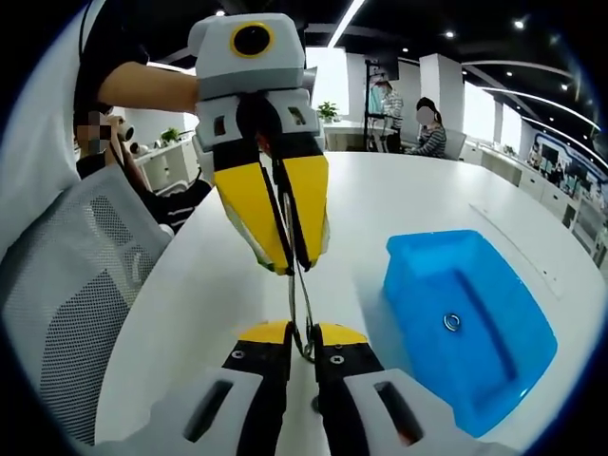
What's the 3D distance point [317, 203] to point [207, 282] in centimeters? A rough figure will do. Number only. 17
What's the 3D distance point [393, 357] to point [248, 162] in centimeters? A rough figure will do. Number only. 16
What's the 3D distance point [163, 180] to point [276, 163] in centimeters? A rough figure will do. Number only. 385
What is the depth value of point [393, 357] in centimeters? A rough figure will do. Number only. 12
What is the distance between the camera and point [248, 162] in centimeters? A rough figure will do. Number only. 8
